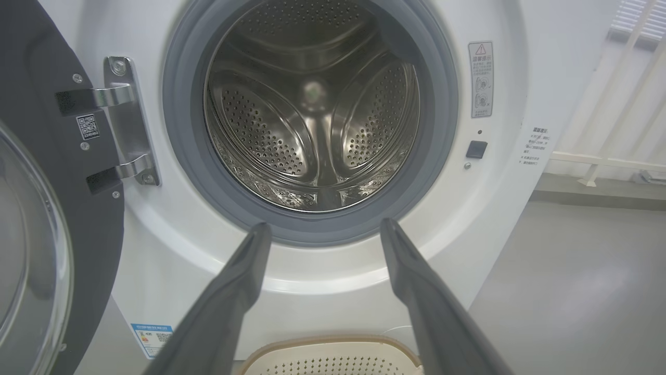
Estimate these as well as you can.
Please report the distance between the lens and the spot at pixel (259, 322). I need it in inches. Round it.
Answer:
It's roughly 17 in from the lens.
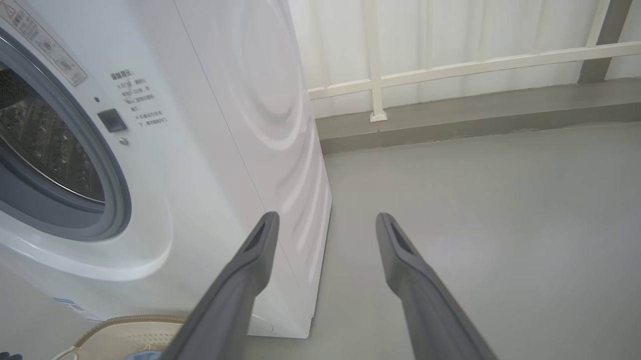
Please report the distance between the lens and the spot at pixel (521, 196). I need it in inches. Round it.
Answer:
It's roughly 26 in from the lens.
